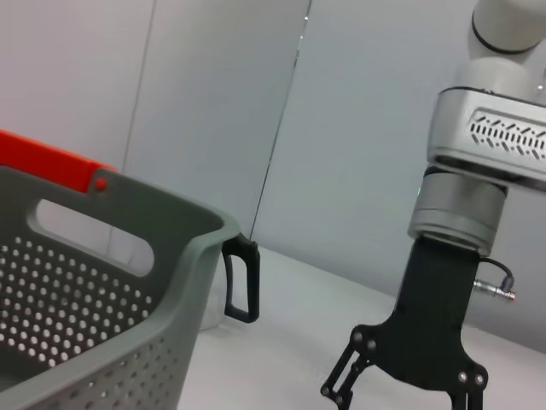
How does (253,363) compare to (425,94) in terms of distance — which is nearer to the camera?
(253,363)

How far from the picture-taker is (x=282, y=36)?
2.689 ft

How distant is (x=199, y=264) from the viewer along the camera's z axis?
0.832ft

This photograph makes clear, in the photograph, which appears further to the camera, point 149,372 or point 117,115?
point 117,115

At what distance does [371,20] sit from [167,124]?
40.2 centimetres

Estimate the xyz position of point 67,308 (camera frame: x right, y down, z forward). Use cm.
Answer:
(-14.4, 7.2, 37.8)

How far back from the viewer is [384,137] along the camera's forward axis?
2.810 ft

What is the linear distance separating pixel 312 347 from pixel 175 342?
1.160 ft

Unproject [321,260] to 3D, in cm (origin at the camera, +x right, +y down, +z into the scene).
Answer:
(9.5, 9.3, 92.1)

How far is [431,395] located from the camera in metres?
0.567

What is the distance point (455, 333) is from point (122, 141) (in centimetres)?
39.0

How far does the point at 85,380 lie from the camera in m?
0.204

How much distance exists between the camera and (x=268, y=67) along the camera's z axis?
809mm

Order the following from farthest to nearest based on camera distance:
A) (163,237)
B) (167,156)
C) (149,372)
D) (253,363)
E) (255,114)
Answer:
1. (255,114)
2. (167,156)
3. (253,363)
4. (163,237)
5. (149,372)

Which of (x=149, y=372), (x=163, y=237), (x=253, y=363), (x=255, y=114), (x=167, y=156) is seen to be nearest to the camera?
(x=149, y=372)

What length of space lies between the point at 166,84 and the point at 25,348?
33.3 cm

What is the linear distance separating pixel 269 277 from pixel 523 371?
36.7 cm

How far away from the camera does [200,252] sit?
249mm

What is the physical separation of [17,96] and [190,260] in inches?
11.18

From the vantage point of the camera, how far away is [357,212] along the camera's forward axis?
88.8 centimetres

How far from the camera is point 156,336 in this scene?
0.233m

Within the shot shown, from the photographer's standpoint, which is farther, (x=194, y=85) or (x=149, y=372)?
(x=194, y=85)

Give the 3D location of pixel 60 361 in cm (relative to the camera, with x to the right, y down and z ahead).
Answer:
(-15.3, 11.3, 38.6)
